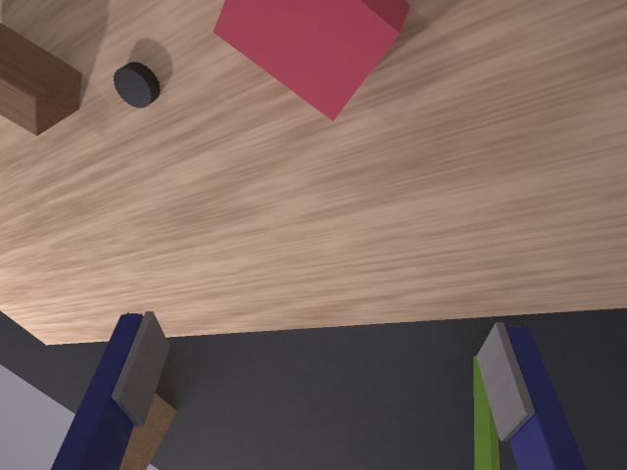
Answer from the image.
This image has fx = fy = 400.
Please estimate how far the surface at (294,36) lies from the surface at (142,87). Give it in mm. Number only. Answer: 145
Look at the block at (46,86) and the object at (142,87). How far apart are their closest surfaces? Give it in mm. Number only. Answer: 37
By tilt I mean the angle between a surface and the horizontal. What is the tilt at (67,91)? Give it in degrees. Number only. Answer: 90
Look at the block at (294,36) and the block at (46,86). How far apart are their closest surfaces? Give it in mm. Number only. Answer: 155
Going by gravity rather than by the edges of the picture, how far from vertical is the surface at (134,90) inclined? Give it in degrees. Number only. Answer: 90
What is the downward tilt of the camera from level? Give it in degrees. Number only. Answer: 45
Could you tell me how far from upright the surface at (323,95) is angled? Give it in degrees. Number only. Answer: 90
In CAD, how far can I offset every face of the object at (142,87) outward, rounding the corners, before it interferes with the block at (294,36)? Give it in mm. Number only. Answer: 94
